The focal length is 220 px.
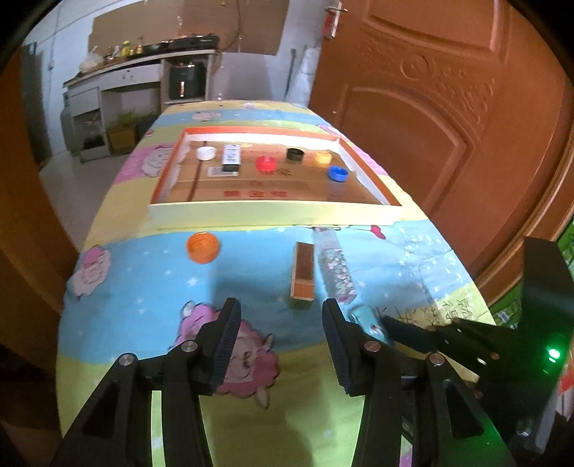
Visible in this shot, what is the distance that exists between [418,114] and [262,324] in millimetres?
657

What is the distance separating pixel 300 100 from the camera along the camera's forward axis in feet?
4.051

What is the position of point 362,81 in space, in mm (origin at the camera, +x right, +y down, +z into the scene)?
(264, -549, 556)

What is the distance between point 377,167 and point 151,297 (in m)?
0.453

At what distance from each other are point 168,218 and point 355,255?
0.199m

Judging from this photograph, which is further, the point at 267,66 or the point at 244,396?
the point at 267,66

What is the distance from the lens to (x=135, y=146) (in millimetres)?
1282

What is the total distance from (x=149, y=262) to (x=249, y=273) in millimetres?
97

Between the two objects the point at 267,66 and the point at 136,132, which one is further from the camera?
the point at 267,66

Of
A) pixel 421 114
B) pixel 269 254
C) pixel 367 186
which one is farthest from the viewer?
pixel 421 114

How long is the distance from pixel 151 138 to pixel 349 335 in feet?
1.632

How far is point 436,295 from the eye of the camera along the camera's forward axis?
21.2 cm

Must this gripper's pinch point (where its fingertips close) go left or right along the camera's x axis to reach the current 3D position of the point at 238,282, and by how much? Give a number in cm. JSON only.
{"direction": "left", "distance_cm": 3.9}

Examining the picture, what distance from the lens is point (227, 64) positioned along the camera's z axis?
1369mm

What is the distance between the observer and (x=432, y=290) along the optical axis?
0.216m

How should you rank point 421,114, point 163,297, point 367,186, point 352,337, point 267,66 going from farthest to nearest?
point 267,66 > point 421,114 > point 367,186 > point 163,297 > point 352,337

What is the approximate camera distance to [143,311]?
149mm

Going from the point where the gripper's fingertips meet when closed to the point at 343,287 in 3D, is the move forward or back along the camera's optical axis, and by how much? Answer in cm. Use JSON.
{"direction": "forward", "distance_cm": 5.0}

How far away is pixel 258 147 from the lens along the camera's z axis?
368 millimetres

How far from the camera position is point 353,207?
0.240 m

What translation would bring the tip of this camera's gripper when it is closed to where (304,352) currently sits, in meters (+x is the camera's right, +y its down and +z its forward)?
(0.016, 0.047, 0.025)

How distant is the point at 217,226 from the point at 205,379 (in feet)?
0.576

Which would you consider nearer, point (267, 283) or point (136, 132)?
point (267, 283)

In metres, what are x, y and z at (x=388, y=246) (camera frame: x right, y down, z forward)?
(0.129, 0.001, 0.252)

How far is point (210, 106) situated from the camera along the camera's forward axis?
0.559 meters

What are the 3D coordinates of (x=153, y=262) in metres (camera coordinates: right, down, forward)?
(-0.122, 0.015, 0.182)

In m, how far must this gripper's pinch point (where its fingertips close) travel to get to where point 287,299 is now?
0.055
